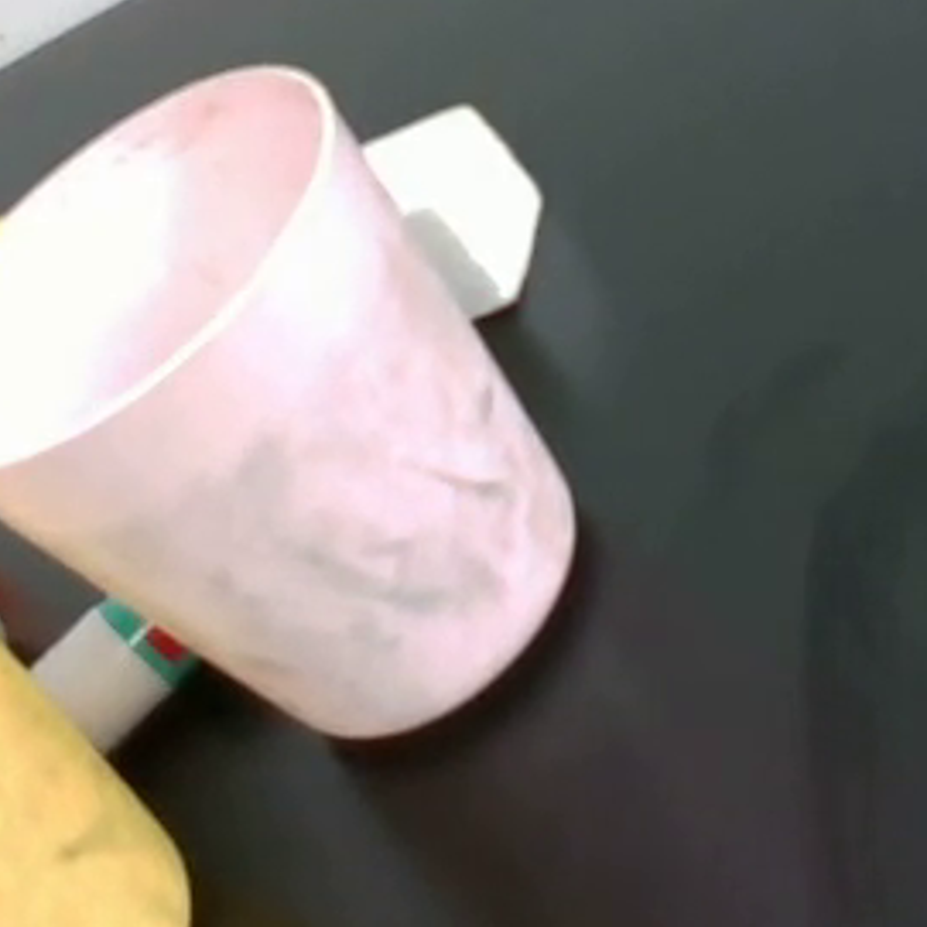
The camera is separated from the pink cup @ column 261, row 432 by 0.23 meters.
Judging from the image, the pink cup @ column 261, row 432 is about 0.09 meters long.
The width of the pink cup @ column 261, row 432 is 0.06 meters.
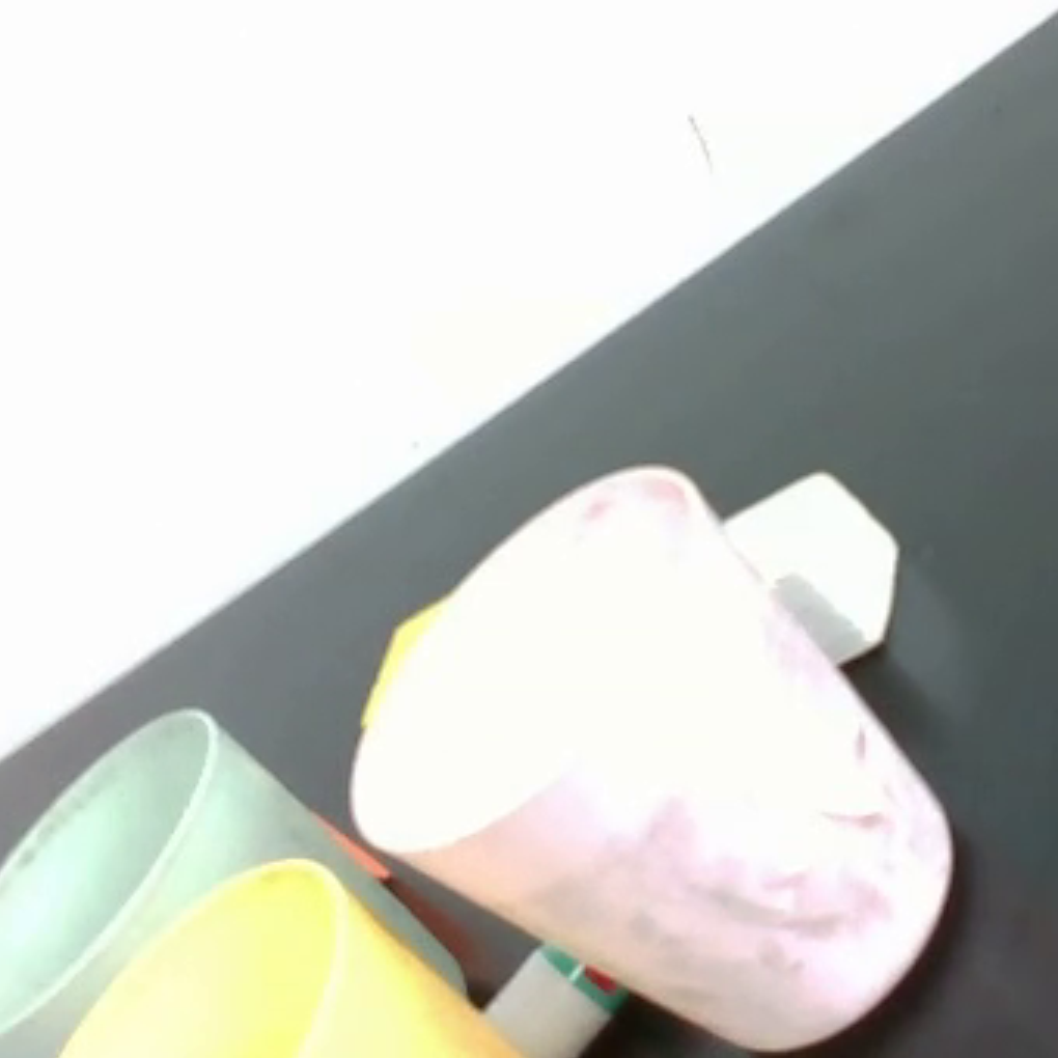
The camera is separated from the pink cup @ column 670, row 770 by 0.24 meters.
